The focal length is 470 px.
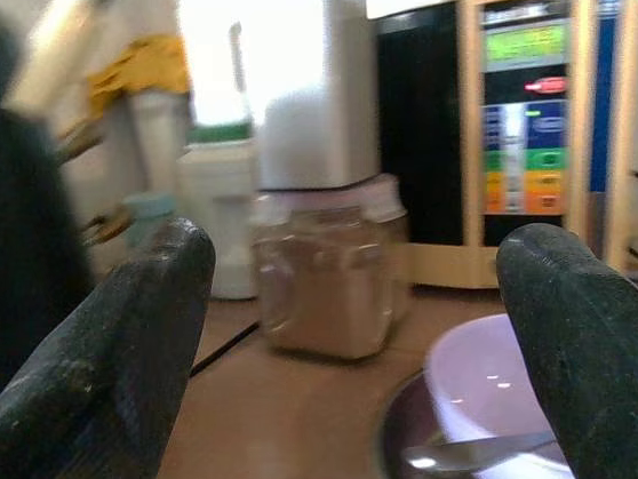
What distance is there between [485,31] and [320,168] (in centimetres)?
19.7

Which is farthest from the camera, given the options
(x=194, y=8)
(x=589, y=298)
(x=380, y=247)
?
(x=194, y=8)

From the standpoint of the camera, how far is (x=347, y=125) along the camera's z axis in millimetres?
346

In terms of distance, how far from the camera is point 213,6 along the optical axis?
0.48 m

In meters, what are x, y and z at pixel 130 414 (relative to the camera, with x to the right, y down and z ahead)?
(-0.026, 0.024, 0.064)

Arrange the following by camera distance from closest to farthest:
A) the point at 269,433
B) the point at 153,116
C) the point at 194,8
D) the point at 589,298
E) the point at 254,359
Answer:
the point at 589,298
the point at 269,433
the point at 254,359
the point at 194,8
the point at 153,116

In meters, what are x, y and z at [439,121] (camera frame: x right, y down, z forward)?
(0.113, -0.111, 0.428)

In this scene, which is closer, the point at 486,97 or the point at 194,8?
the point at 486,97

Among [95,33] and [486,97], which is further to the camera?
[486,97]

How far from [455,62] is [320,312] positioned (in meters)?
0.25

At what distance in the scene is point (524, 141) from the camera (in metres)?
0.40

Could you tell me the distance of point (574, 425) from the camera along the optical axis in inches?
2.81

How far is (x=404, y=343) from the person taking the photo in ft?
1.34

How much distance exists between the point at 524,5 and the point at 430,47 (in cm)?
8.2

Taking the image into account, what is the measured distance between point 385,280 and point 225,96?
0.27m

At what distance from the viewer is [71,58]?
17.1 centimetres

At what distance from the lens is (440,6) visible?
400mm

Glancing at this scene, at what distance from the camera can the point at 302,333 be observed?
0.39m

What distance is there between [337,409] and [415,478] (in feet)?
0.33

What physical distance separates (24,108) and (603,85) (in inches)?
15.69

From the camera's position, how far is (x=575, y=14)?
35.9cm

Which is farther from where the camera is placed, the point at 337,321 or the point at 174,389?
the point at 337,321

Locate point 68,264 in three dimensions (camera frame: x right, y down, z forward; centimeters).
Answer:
(-11.7, 1.2, 21.5)
